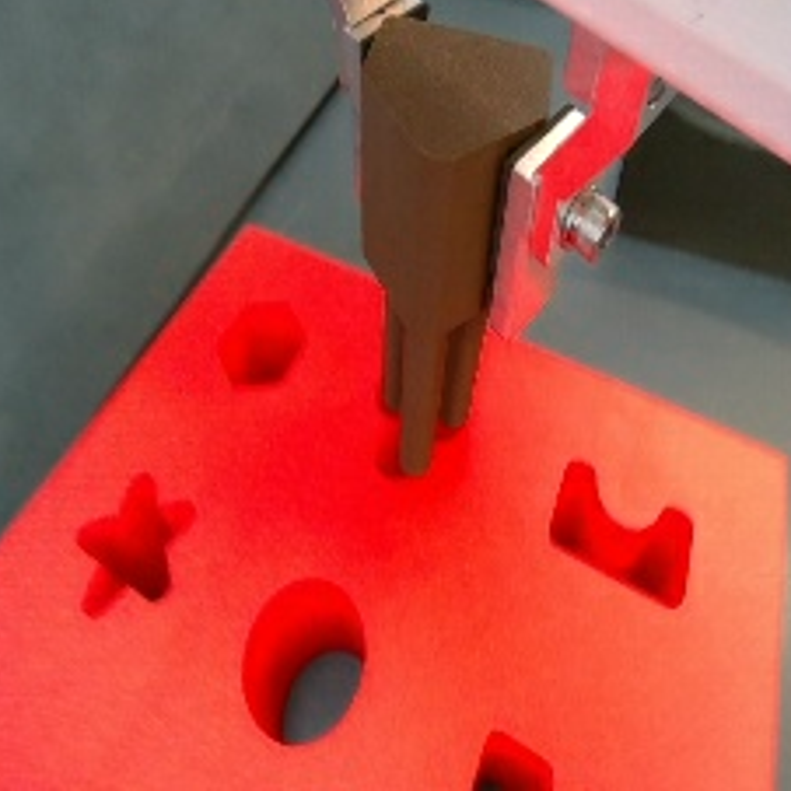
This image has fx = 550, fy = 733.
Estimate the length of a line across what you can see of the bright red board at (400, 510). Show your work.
True size ≈ 25.0 cm
Edge pixels: (29, 510), (782, 510)
Size in pixels = 782 - 29 = 753 px
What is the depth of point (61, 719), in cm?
15.3
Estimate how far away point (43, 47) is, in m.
0.270
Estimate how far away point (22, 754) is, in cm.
14.9
